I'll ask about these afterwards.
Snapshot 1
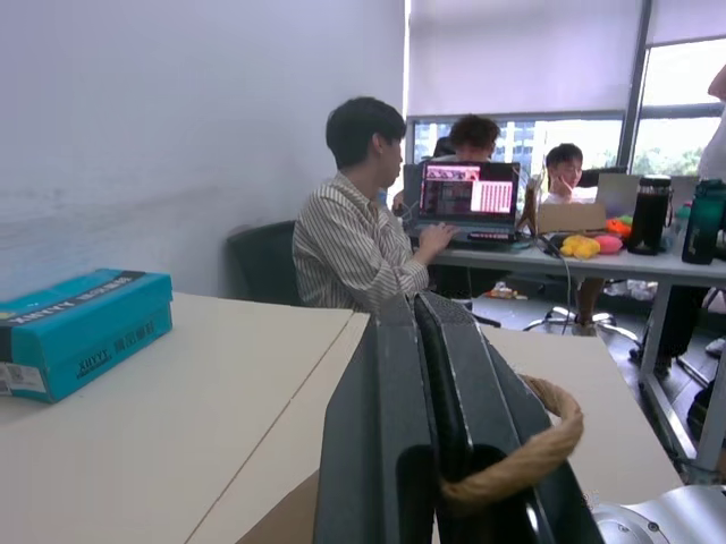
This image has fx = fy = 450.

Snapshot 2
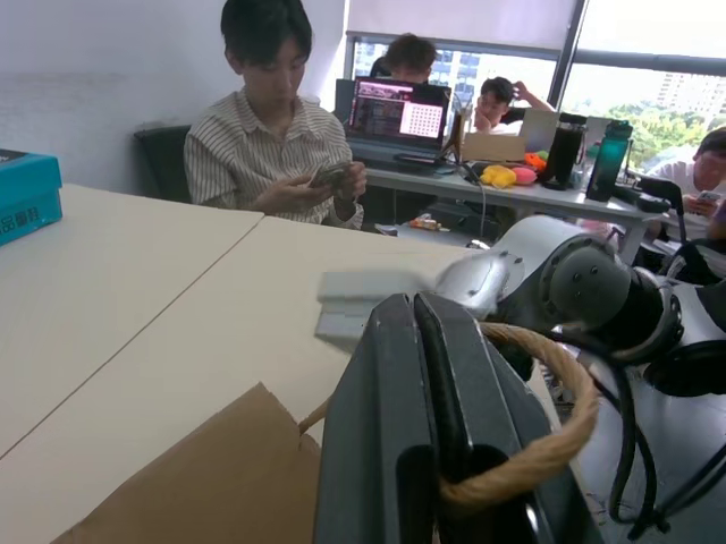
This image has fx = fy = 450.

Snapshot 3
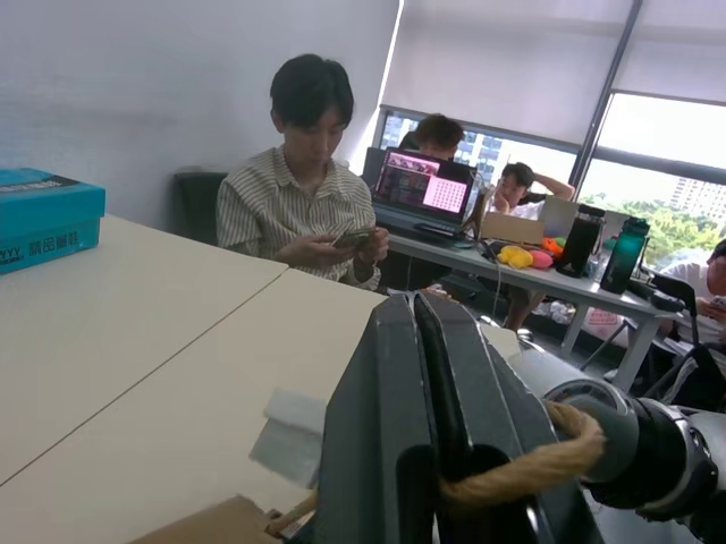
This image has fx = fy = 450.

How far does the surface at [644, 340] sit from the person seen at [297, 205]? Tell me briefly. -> Roughly 108.7 cm.
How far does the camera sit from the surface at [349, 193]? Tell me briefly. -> 134.1 cm from the camera.
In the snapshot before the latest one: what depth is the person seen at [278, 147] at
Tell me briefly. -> Approximately 116.9 cm.
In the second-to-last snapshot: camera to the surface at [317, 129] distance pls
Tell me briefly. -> Around 124.7 cm.
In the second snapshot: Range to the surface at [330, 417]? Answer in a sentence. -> It's roughly 7.1 cm from the lens.
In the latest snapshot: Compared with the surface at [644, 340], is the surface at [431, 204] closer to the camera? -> No
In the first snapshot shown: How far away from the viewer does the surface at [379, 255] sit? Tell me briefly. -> Roughly 107.4 cm from the viewpoint.
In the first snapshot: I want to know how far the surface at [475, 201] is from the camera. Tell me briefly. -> About 164.6 cm.
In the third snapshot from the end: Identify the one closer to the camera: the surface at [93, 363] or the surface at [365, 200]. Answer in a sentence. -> It's the surface at [93, 363].
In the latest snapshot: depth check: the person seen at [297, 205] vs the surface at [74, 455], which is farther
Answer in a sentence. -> The person seen at [297, 205] sits farther back.
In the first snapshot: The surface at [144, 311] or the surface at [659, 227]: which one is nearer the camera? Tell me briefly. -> Should be the surface at [144, 311].
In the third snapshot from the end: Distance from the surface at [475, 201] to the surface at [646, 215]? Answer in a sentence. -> That's roughly 56.4 cm.
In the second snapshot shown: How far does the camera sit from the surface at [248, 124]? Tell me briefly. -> 111.0 cm from the camera.
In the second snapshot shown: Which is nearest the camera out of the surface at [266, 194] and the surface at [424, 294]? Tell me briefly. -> The surface at [424, 294].
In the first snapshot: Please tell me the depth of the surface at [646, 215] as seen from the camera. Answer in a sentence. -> It's about 124.7 cm away.
